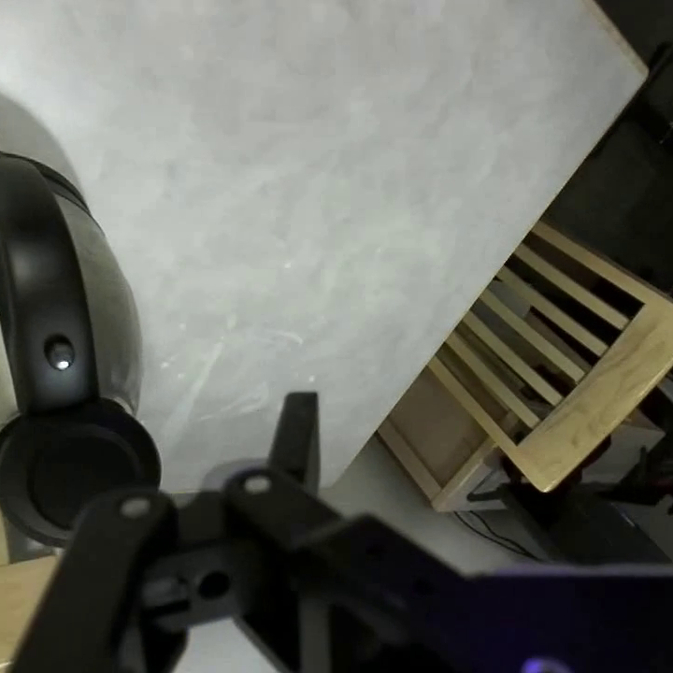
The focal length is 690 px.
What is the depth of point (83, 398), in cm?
37.9
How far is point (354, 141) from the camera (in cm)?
66.8
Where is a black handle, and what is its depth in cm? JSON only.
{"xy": [25, 236], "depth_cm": 33.7}
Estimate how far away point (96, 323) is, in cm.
39.0
